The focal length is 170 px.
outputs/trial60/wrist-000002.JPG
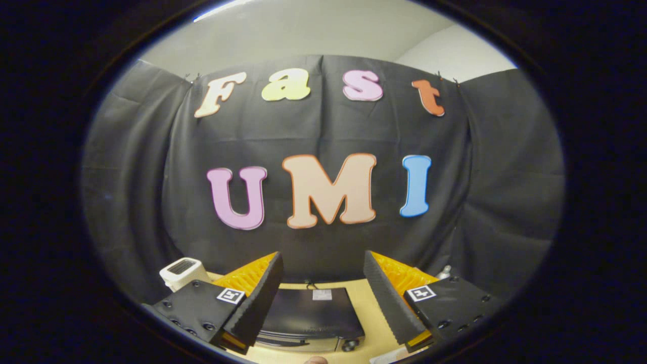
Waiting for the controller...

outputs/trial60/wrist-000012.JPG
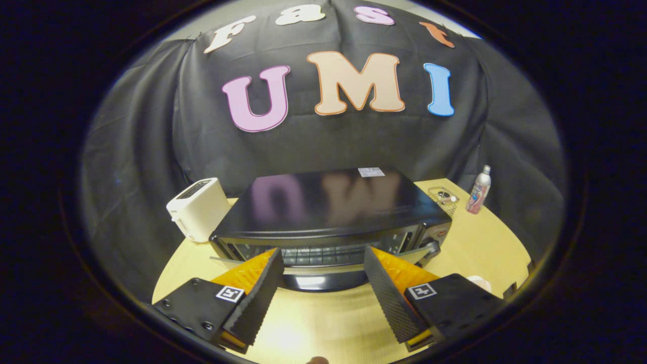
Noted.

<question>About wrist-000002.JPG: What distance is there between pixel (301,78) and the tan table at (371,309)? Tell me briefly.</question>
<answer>roughly 1.170 meters</answer>
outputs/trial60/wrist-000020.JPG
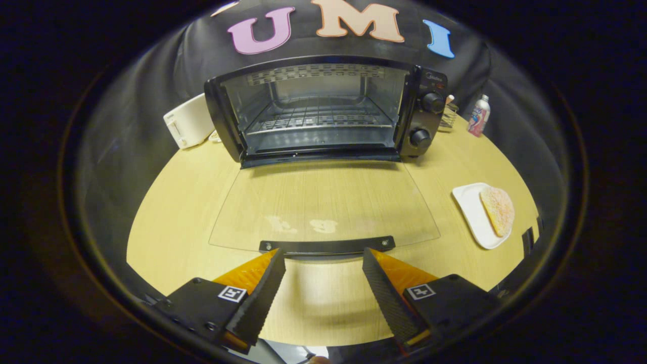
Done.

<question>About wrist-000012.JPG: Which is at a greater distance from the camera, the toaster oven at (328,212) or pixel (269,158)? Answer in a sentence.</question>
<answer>Pixel (269,158), it's more distant.</answer>
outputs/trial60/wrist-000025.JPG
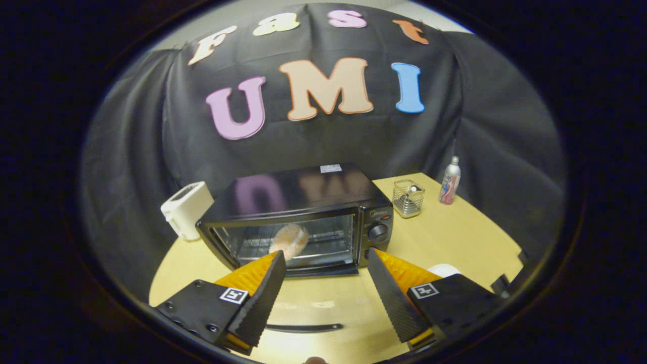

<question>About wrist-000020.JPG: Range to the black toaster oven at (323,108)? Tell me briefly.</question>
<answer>Depth: 0.361 meters.</answer>
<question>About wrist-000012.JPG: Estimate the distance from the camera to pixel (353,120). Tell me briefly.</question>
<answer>Close to 0.558 meters.</answer>
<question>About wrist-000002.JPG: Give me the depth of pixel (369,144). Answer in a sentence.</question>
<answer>The depth is 0.628 meters.</answer>
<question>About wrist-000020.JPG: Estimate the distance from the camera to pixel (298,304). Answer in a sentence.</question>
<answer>It's about 0.139 meters away.</answer>
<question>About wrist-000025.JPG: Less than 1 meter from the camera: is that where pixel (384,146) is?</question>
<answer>Yes</answer>
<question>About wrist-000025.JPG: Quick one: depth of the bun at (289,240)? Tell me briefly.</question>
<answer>Roughly 0.274 meters.</answer>
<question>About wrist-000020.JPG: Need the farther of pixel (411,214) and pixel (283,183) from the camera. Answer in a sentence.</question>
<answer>Pixel (283,183) sits farther back.</answer>
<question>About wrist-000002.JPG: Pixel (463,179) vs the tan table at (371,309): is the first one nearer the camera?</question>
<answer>No</answer>
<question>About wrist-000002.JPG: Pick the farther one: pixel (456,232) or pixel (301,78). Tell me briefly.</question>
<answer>Pixel (456,232).</answer>
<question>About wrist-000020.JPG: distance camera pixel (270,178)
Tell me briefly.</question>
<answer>Depth: 0.263 meters.</answer>
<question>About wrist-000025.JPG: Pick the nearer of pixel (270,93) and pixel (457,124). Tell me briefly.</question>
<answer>Pixel (270,93), it seems.</answer>
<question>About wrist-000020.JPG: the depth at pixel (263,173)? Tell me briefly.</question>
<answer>Estimated at 0.272 meters.</answer>
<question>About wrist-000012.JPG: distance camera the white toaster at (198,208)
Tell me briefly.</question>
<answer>Estimated at 0.352 meters.</answer>
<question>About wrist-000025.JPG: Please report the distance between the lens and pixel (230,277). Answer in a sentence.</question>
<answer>It's about 0.082 meters away.</answer>
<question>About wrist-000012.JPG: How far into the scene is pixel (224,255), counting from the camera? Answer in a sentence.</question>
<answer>That's 0.186 meters.</answer>
